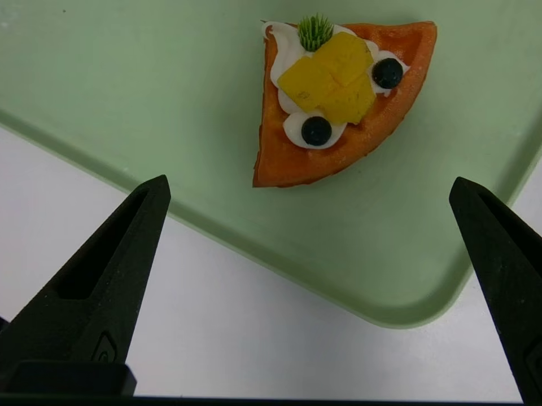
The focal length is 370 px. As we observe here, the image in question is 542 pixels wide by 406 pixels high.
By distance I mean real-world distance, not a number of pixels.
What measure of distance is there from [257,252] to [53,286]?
15.3 cm

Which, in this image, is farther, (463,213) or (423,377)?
(423,377)

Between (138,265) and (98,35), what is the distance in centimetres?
20.1

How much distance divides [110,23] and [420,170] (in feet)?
0.683

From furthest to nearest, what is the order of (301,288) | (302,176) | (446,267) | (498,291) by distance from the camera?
(301,288) > (446,267) > (302,176) > (498,291)

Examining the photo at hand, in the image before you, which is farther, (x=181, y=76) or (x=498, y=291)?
(x=181, y=76)

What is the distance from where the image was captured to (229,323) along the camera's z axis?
0.774ft

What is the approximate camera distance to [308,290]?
0.711 ft

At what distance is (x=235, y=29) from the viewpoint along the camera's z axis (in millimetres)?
213

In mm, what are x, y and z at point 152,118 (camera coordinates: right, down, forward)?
(-75, -53, 232)

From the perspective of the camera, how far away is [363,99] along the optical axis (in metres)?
0.156

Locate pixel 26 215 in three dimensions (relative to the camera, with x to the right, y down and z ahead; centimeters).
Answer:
(-17.6, 0.9, 26.5)

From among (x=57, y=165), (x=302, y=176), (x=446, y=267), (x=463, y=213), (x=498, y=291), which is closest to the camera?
(x=498, y=291)

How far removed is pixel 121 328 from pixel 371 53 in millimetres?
141

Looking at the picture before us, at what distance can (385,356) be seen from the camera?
215 millimetres

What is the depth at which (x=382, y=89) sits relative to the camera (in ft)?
0.529

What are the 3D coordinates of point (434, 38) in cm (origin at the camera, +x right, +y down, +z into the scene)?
(7.2, -7.3, 16.0)

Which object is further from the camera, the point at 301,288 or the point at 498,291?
the point at 301,288

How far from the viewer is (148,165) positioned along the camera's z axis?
0.236 metres

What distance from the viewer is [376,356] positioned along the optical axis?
0.708ft

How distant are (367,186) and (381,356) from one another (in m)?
0.102

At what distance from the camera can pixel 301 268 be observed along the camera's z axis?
22.0cm

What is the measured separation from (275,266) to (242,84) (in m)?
0.110
